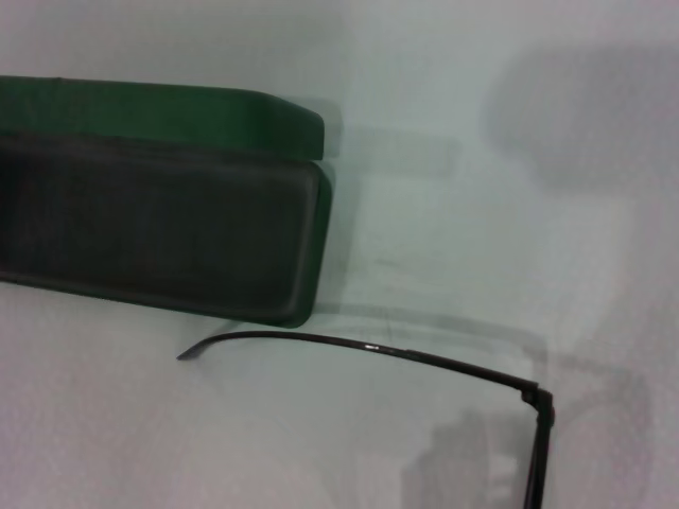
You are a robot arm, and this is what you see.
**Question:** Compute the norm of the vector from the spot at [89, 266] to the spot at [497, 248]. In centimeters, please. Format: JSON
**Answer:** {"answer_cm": 16.9}

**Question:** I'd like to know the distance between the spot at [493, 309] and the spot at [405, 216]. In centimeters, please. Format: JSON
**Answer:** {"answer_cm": 5.1}

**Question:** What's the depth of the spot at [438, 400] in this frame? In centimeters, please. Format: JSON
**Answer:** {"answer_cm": 24.9}

